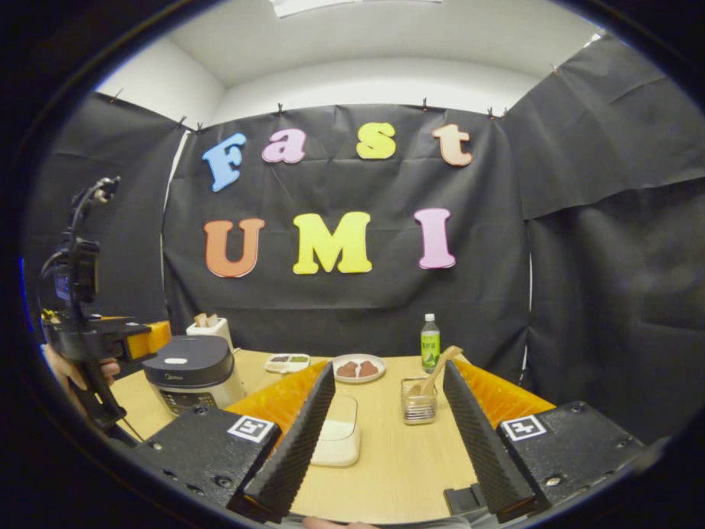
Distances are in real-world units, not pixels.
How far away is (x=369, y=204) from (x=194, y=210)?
0.903m

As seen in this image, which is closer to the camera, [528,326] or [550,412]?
[550,412]

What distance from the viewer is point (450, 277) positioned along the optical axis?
1032mm

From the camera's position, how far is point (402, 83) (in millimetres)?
1103

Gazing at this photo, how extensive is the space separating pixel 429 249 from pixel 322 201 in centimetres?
54.3

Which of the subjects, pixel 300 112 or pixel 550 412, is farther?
pixel 300 112

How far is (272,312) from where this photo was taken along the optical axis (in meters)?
1.061

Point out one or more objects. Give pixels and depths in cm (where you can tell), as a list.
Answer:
- chopstick holder [419,401]: 44.2 cm
- plate [359,368]: 76.4 cm
- wooden spoon [436,370]
- rice cooker [192,374]: 33.9 cm
- small tray [287,362]: 82.2 cm
- table [393,462]

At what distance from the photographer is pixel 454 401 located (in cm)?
11.1

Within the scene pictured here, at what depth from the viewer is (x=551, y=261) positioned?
2.601ft

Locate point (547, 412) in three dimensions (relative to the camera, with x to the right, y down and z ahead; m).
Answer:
(0.071, 0.065, 0.054)

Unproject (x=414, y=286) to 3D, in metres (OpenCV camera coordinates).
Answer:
(0.267, 0.108, 1.047)

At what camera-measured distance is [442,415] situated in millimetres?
451

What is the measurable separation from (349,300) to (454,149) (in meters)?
0.987

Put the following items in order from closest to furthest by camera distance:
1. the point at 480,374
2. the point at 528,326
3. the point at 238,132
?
the point at 480,374 → the point at 528,326 → the point at 238,132

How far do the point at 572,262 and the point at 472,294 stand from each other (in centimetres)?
48.3

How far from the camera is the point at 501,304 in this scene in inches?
37.94

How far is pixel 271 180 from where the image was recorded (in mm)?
1096
